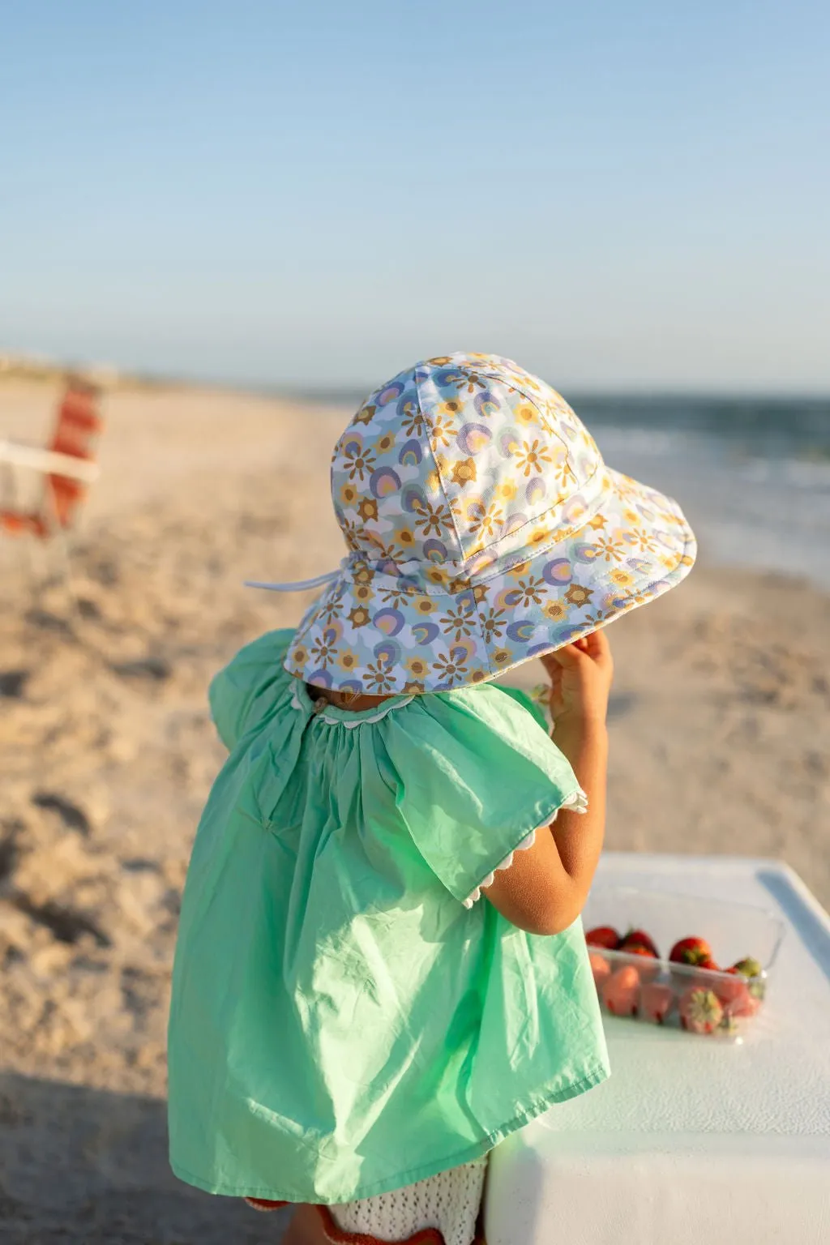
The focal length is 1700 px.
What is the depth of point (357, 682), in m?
1.09
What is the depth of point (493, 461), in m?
1.08
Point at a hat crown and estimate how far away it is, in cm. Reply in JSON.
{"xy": [460, 466], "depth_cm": 107.7}
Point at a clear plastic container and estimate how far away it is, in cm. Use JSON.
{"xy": [682, 980], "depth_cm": 127.2}
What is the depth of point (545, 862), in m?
1.07
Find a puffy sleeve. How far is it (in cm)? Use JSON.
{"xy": [477, 782], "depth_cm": 103.0}
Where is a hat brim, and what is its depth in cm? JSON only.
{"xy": [494, 601], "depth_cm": 109.6}
